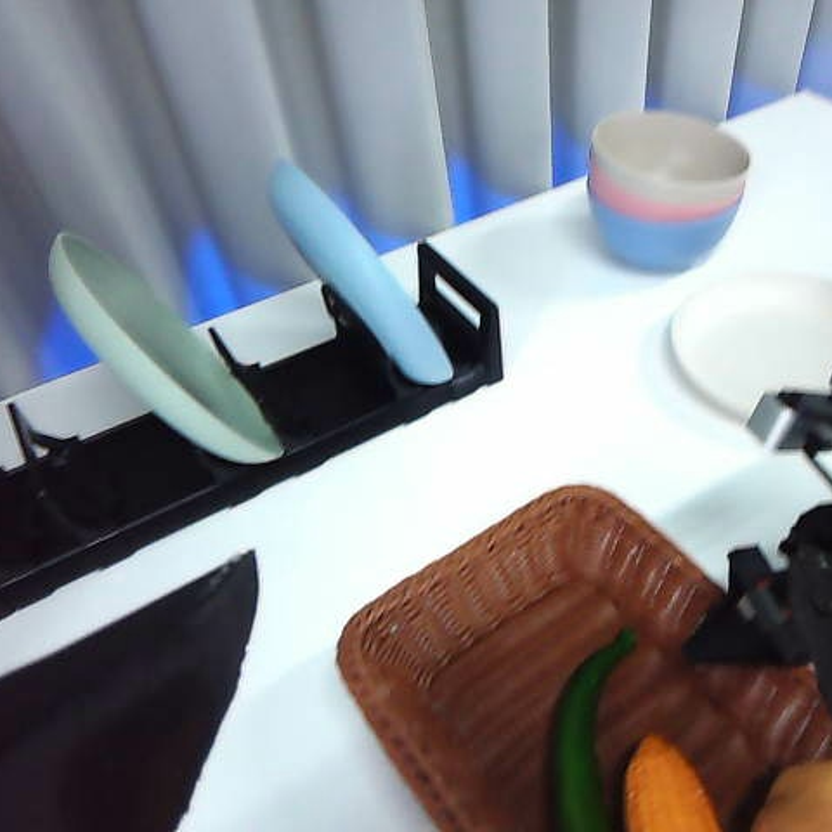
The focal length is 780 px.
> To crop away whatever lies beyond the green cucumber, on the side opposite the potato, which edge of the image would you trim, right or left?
left
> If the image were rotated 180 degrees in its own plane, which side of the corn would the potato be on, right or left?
left
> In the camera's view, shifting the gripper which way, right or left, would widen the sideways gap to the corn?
left
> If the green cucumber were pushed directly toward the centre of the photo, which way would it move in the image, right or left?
left
